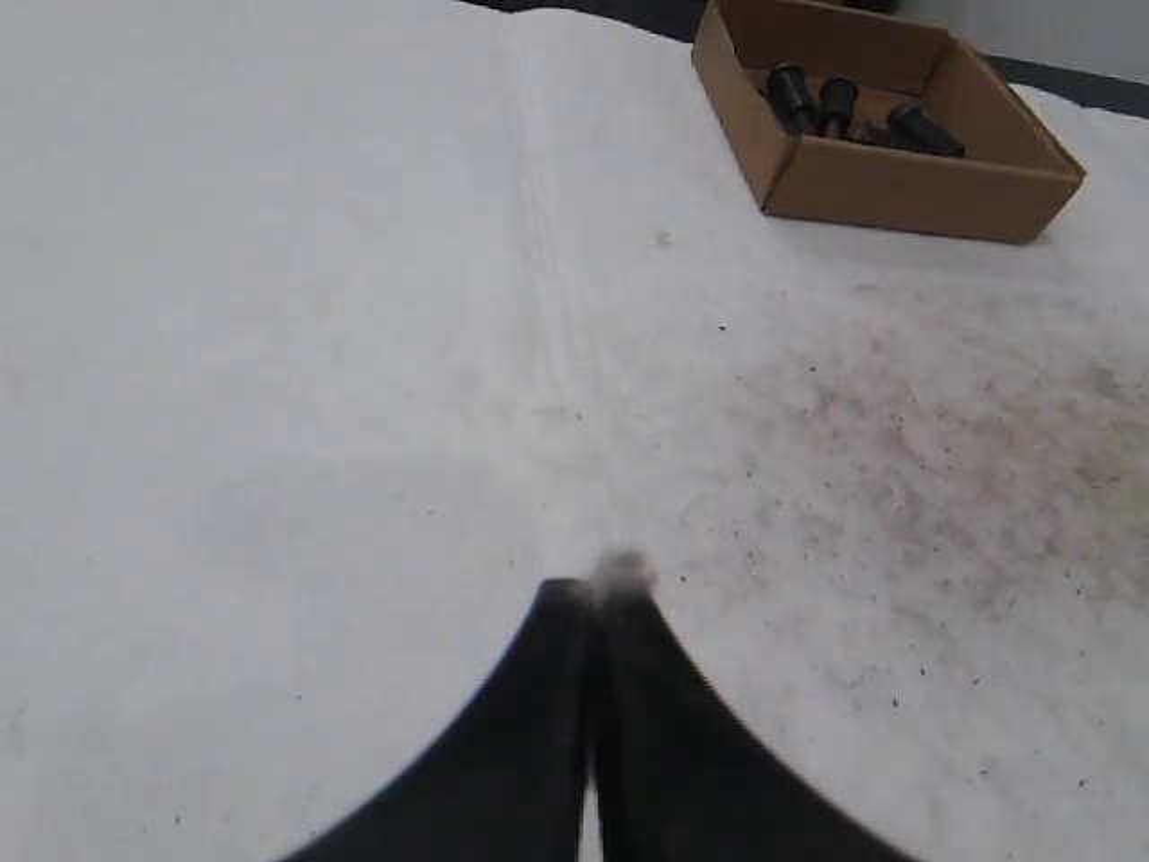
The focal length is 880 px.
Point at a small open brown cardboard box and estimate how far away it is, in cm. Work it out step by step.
Position in the image: (896, 189)
Edge pixels: (706, 95), (1052, 135)
Span in the image = √((1052 - 706)² + (135 - 95)²) = 348 px
True span ≈ 17.7 cm
Distance = focal length × true span / span in the image = 880 × 17.7 / 348 = 44.8 cm
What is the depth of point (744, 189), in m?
0.422
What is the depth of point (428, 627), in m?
0.229
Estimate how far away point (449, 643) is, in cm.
22.8
